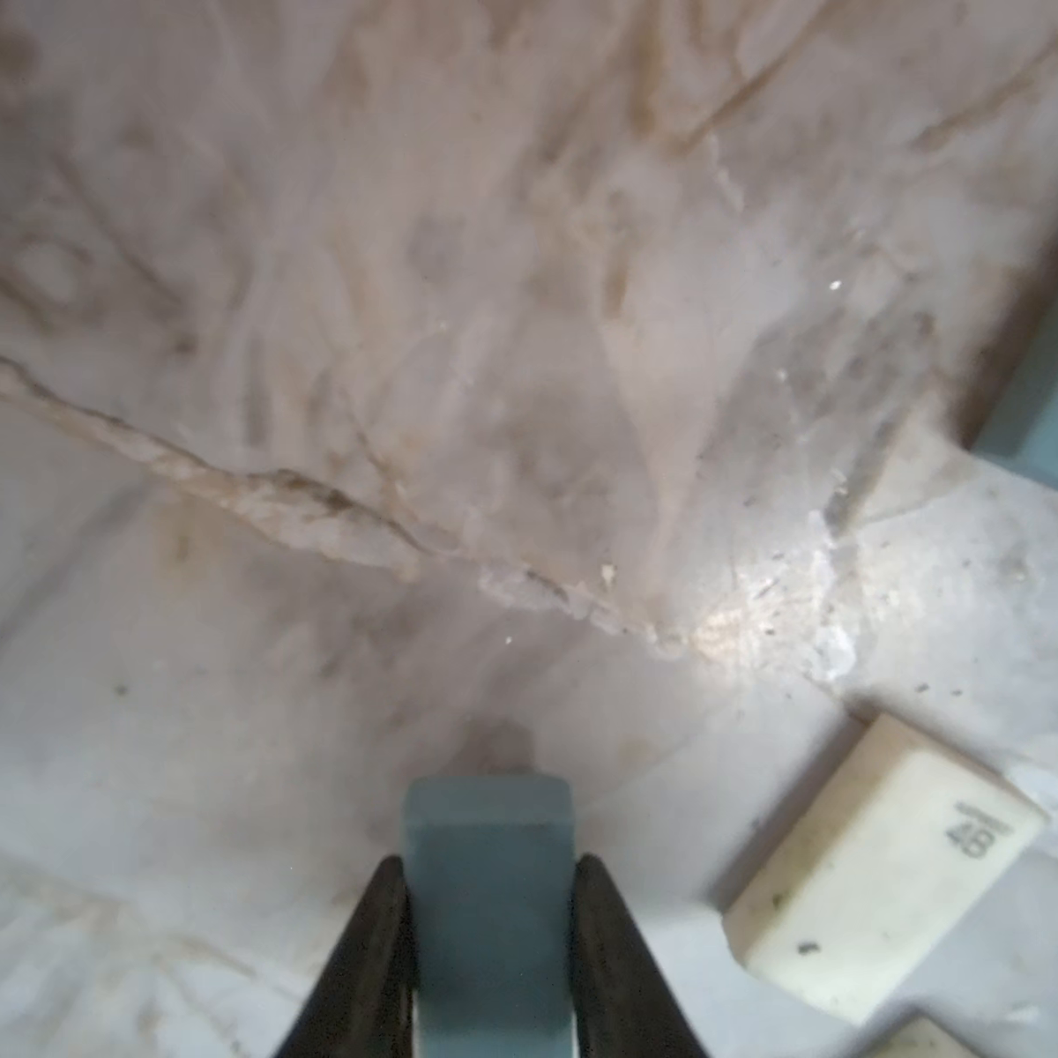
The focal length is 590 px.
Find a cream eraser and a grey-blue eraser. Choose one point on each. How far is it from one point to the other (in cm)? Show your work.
Cream eraser: at (913, 828), depth ≈ 8.5 cm
Grey-blue eraser: at (490, 828), depth ≈ 8.2 cm
Difference across the image ≈ 6.0 cm
Depth difference = 8.5 - 8.2 = 0.3 cm
Total distance = √(difference across the image² + depth difference²) = √(6.0² + 0.3²) = 6.0 cm
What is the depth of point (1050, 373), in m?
0.071
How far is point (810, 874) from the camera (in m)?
0.089
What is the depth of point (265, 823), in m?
0.102
